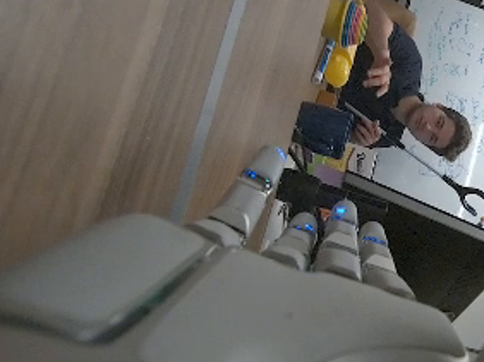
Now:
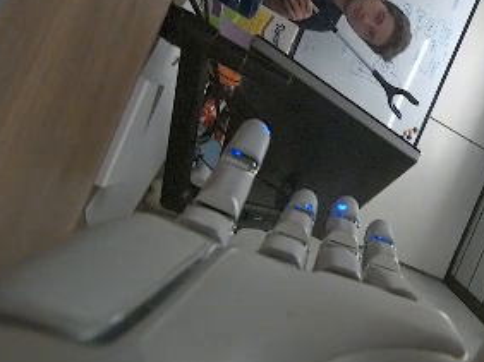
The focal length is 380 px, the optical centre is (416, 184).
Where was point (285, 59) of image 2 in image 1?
[368, 183]
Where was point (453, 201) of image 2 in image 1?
out of view
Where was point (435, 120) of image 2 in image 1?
out of view
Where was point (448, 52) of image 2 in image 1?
out of view
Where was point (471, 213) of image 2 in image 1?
out of view
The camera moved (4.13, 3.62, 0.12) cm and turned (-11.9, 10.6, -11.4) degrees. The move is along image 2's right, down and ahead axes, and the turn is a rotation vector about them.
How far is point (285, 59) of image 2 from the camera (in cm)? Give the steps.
Same point in image 1: (368, 183)
Lens distortion: small, but non-square pixels can throw off triangulation
Estimated depth ~ 68.9 cm
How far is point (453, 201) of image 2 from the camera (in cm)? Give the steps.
Same point in image 1: out of view, so can't triangulate
Estimated depth ~ 259.3 cm
